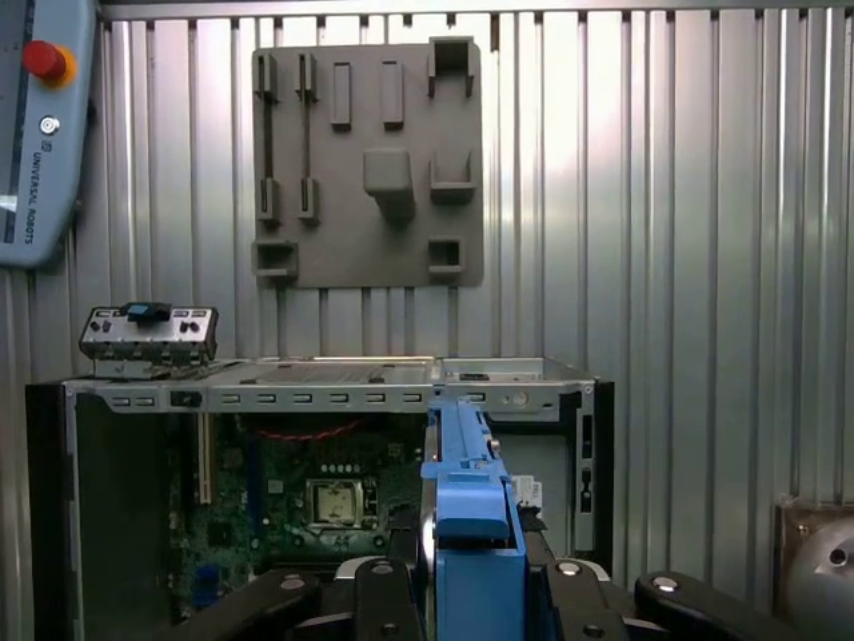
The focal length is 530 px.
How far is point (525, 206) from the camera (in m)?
0.48
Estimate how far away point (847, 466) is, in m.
0.48
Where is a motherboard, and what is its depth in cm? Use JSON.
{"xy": [271, 490], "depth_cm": 47.6}
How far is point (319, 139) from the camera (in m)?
0.47
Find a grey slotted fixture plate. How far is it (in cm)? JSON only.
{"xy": [368, 156], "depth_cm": 33.9}
